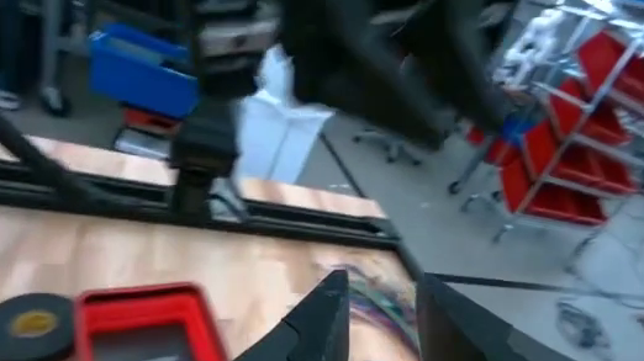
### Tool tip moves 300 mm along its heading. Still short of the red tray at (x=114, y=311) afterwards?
no

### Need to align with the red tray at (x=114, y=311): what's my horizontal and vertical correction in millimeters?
left 234, then down 158

